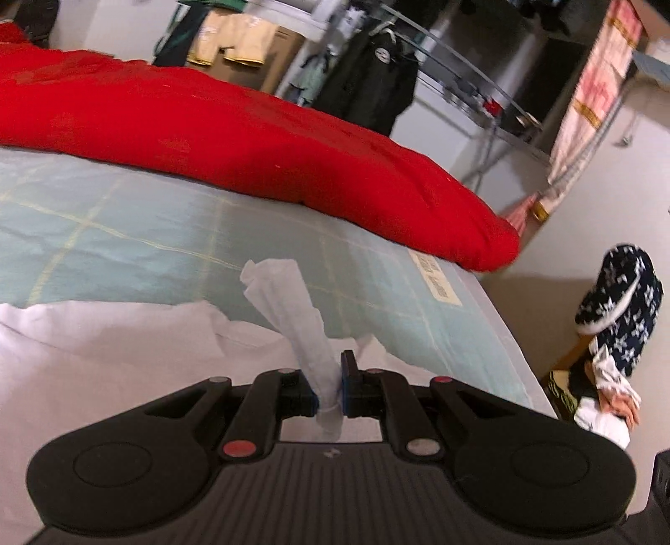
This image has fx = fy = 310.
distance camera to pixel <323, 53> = 1354 millimetres.
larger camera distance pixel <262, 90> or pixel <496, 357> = Pixel <262, 90>.
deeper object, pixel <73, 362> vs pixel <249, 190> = Pixel <249, 190>.
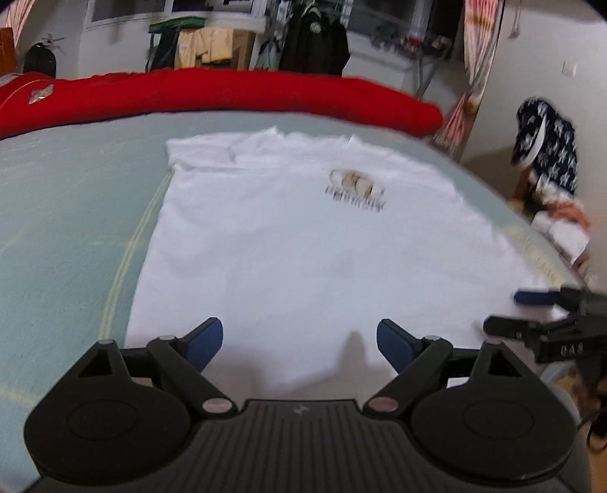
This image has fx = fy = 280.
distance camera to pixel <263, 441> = 50 millimetres.
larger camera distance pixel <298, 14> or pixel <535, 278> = Pixel <298, 14>.
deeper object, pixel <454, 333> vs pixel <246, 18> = Pixel <246, 18>.
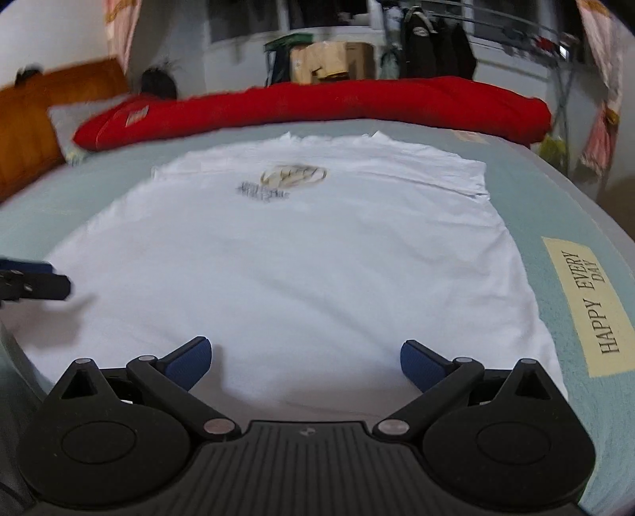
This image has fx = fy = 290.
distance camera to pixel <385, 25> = 1492 millimetres.
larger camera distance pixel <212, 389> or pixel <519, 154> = Pixel <519, 154>.
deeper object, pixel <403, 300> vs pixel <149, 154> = Pixel <149, 154>.
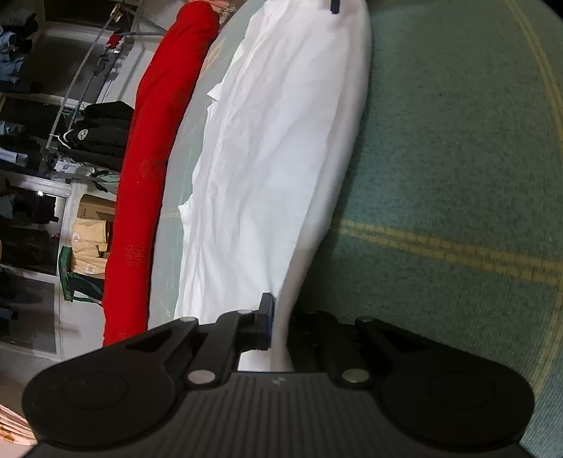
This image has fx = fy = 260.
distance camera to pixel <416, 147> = 103 millimetres.
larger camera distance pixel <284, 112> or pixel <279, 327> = Pixel <284, 112>.
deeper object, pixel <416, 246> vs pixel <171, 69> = Pixel <171, 69>.
